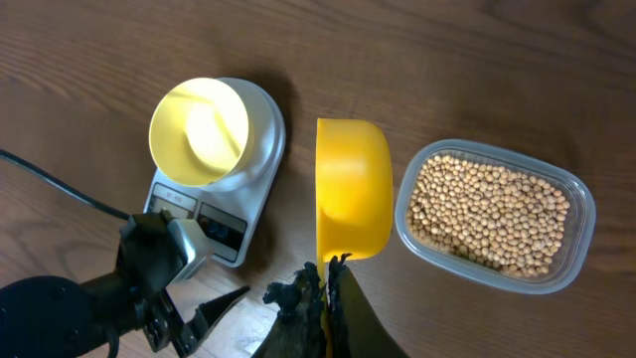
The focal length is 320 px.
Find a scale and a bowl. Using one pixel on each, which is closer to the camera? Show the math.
Scale: pixel (224, 204), depth ~ 39.5 cm
Bowl: pixel (480, 153), depth ~ 30.4 cm
Compare the depths: 30.4 < 39.5
Closer to the camera: bowl
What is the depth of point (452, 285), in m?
0.355
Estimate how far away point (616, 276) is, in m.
0.325
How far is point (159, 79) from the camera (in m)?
0.460
